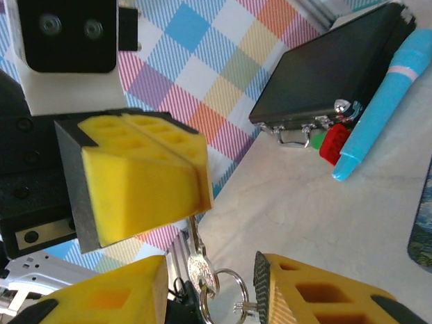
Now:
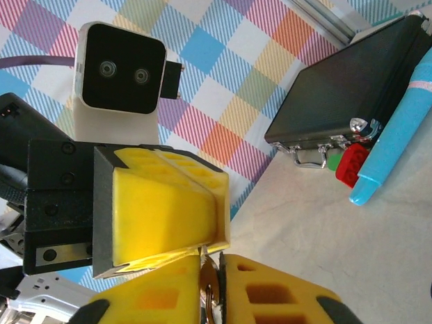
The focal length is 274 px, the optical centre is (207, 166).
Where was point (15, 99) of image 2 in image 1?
moved
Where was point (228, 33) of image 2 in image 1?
[214, 11]
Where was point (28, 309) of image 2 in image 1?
[17, 287]
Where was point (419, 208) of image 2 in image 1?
[394, 181]
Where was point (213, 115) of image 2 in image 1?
[198, 95]
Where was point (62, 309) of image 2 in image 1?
[53, 285]
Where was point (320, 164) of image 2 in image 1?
[303, 143]
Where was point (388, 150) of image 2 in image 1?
[368, 130]
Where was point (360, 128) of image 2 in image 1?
[344, 109]
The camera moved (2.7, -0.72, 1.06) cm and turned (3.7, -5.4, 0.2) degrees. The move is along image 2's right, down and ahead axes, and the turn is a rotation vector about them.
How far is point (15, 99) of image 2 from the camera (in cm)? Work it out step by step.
In image 1: it moved, so can't triangulate
Depth by eye ≈ 19.1 cm
